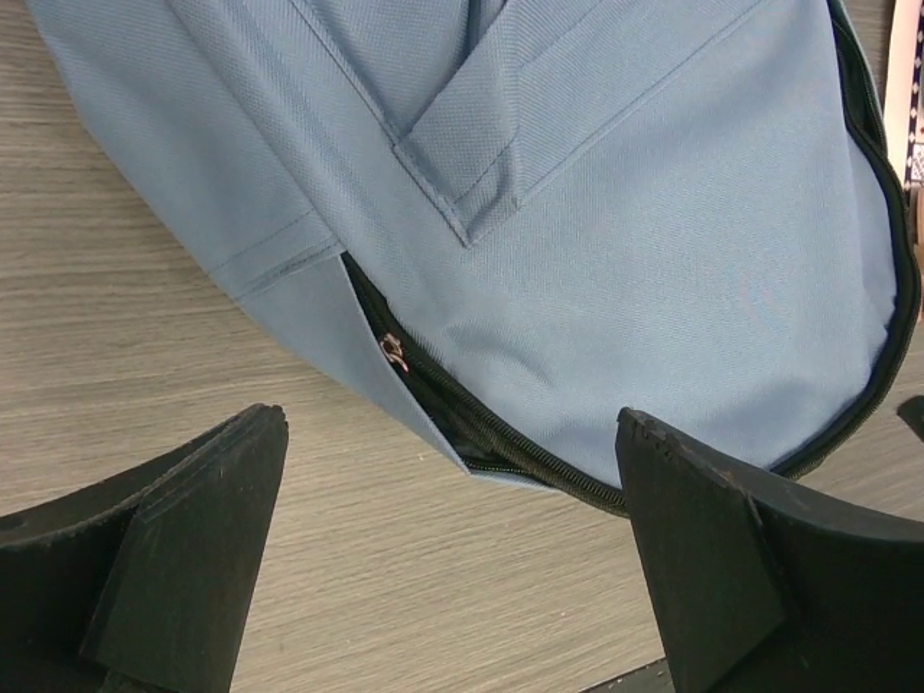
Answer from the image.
The correct sideways move for the gripper to line up with the dark zipper located at (506, 451) is to the right.
From the camera's view, the bag located at (527, 220) is located, with respect to the hand, on the right.
In image terms, the vertical direction the bag located at (527, 220) must move to reach the dark zipper located at (506, 451) is down.
